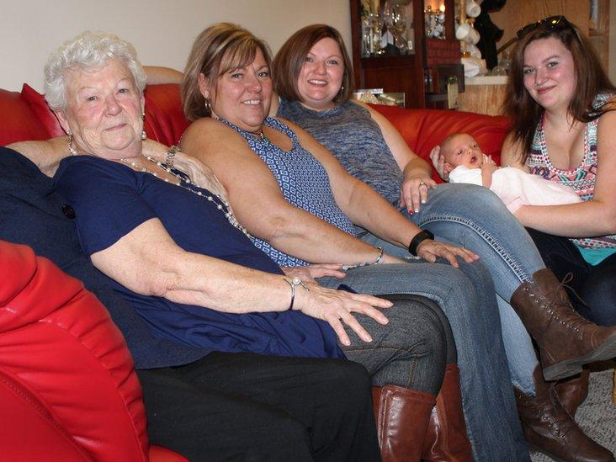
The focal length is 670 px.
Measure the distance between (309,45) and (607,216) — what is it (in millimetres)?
1102

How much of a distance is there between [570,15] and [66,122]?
5.79 metres

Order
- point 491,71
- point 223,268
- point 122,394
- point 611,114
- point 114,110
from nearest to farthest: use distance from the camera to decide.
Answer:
point 122,394, point 223,268, point 114,110, point 611,114, point 491,71

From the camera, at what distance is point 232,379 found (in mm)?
1163

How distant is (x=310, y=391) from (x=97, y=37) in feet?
3.17

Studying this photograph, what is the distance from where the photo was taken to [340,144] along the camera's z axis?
2.28m

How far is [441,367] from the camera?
4.57 ft

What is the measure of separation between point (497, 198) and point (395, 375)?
0.78 metres

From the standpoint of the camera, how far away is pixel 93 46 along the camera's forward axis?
154cm

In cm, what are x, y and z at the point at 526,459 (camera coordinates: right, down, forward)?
(52, 55, 165)

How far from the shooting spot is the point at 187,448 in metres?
1.04

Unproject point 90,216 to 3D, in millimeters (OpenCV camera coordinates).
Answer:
(-410, -27, 1252)

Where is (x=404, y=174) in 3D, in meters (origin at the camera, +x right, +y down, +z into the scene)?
(0.33, -0.19, 2.31)

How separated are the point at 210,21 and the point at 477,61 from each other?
223cm

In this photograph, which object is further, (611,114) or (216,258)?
(611,114)

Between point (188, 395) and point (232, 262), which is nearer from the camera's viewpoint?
point (188, 395)

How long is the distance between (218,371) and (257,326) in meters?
0.16

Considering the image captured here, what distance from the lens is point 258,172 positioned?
1.74 meters

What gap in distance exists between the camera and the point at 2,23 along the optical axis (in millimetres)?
2030

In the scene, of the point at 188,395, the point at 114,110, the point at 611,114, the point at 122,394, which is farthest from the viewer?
the point at 611,114

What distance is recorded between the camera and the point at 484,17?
509 cm

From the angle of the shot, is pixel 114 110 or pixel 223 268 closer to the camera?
pixel 223 268

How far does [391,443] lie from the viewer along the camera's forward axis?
1320mm
